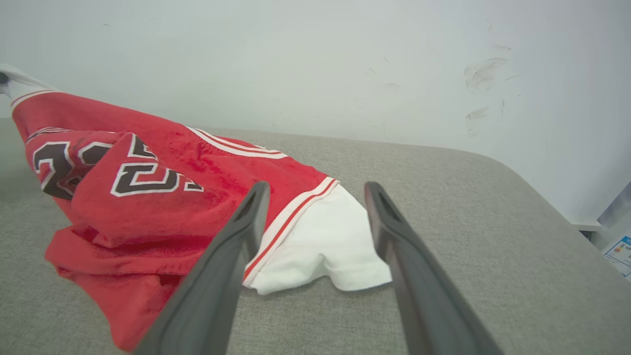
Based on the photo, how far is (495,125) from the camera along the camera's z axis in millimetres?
569

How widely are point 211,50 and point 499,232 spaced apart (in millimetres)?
616

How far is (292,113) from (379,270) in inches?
18.43

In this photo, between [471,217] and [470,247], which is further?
[471,217]

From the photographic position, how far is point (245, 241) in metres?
0.083

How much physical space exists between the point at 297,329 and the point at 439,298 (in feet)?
0.465

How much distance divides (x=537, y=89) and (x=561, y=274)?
490mm

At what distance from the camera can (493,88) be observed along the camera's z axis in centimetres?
52.7

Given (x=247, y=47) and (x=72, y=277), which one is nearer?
(x=72, y=277)

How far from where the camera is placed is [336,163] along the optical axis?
0.350m

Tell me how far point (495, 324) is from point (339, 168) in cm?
22.8

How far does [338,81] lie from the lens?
0.546 metres

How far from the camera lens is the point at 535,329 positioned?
17.7 cm

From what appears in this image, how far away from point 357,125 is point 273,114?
0.209 meters

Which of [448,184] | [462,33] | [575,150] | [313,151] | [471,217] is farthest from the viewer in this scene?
[575,150]

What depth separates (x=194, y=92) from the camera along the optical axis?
0.583 meters

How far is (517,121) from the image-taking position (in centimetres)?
55.9

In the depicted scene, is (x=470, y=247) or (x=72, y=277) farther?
(x=470, y=247)

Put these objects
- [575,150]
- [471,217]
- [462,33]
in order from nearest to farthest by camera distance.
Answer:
[471,217] → [462,33] → [575,150]

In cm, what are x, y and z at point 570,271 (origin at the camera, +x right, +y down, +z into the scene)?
(25.5, 9.7, 22.5)

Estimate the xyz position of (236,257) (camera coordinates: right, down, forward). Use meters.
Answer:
(-0.025, 0.026, 0.075)

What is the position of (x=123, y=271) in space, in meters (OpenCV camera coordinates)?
(-0.133, 0.067, 0.162)

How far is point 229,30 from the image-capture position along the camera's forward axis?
50.7cm
